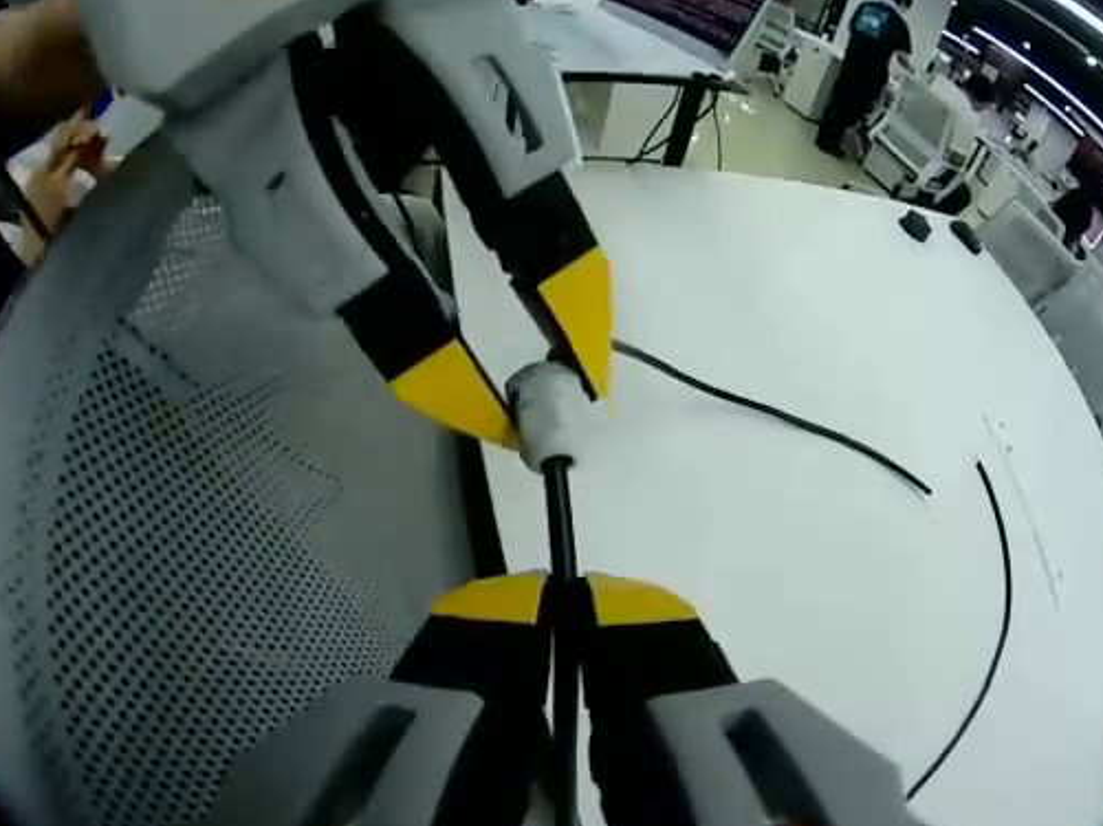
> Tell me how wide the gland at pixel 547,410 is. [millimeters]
About 21 mm
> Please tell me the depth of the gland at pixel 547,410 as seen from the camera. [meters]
About 0.119 m
